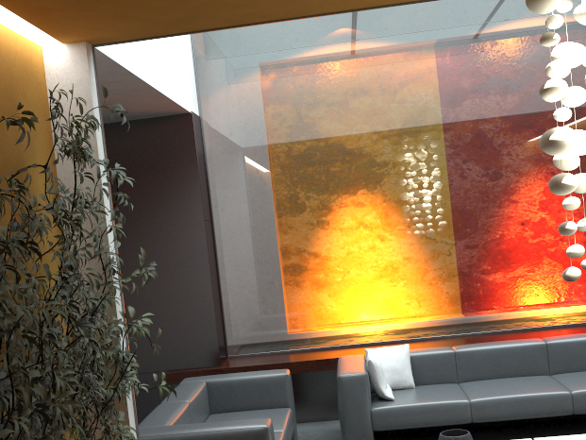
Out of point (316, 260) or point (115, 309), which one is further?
point (316, 260)

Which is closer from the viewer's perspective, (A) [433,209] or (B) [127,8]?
(B) [127,8]

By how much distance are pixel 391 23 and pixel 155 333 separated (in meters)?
3.74

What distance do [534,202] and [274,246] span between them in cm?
253

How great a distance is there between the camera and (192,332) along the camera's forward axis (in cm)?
784

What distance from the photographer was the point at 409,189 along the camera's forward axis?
8.18m

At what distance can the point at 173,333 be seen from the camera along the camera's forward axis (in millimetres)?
7846

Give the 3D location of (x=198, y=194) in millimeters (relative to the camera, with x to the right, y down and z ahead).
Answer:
(-885, -242, 7825)

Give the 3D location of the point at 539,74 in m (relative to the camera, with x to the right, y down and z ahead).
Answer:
(2.33, -1.38, 8.11)

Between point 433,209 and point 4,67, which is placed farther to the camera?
point 433,209

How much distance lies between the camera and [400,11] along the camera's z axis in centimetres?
818

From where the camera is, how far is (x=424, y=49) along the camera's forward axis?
8.17 metres

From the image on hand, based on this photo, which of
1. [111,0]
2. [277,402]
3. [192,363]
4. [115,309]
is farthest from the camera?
[192,363]

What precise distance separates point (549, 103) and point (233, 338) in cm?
379

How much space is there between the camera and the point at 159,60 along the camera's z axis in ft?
21.7

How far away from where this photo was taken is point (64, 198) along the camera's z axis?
465 centimetres

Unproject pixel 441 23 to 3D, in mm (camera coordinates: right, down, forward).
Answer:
(1414, -1879, 8160)

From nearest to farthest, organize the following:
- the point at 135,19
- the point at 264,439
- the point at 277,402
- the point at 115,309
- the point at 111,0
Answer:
1. the point at 111,0
2. the point at 135,19
3. the point at 115,309
4. the point at 264,439
5. the point at 277,402

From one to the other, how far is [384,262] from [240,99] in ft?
7.02

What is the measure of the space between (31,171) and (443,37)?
5.01 meters

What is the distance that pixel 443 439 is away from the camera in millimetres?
5167

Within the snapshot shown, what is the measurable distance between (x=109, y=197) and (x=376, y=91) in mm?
4069

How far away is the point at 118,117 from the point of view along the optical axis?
25.0 feet
